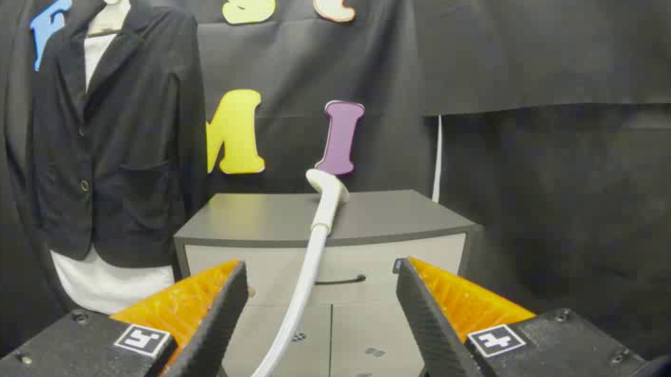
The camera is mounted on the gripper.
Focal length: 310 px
depth from camera for the dark button-front blazer located at (x=116, y=131)
[a] 135.5 centimeters [b] 28.2 centimeters [c] 80.3 centimeters [d] 47.6 centimeters
d

How far does the camera sit from the white garment located at (x=104, y=282)?
[a] 48.5 centimeters [b] 97.0 centimeters
a

How far does the point at (x=439, y=151) lie from the point of view of this shot?
[a] 112.3 centimeters [b] 235.9 centimeters
a

Please compare the point at (x=528, y=282) and the point at (x=184, y=290) and say which is nearer to the camera.
[a] the point at (x=528, y=282) [b] the point at (x=184, y=290)
b

